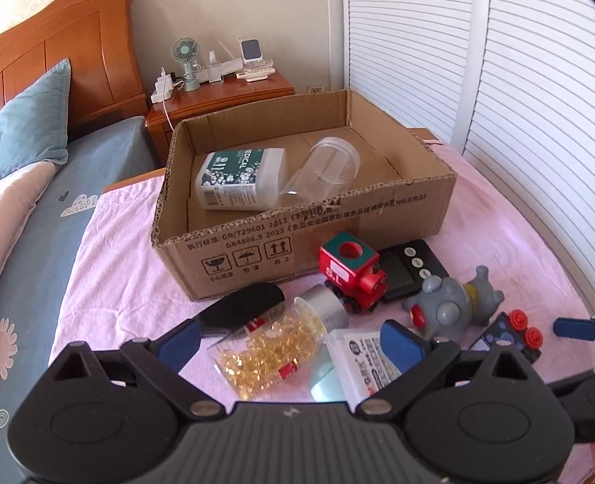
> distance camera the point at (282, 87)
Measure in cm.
81.5 cm
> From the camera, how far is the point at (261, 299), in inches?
9.0 in
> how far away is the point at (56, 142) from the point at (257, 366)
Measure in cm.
95.5 cm
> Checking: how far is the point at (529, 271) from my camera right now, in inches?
9.2 in
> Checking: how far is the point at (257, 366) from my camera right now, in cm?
17.2 cm
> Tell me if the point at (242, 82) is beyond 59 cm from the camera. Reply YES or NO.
YES
